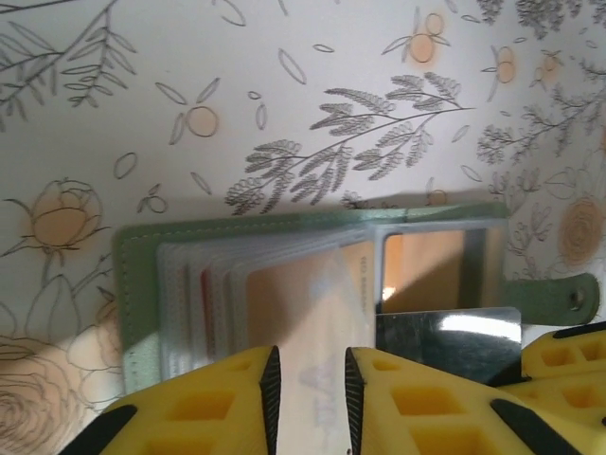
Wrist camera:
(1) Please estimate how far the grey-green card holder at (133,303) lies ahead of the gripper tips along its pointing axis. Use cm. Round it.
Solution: ~2 cm
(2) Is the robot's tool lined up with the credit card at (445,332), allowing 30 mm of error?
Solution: No
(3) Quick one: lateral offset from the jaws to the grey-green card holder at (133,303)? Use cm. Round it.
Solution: Left: 5 cm
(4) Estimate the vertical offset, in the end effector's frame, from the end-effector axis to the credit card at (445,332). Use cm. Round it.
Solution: Down: 2 cm
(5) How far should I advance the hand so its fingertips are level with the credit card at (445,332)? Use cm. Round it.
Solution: ~4 cm
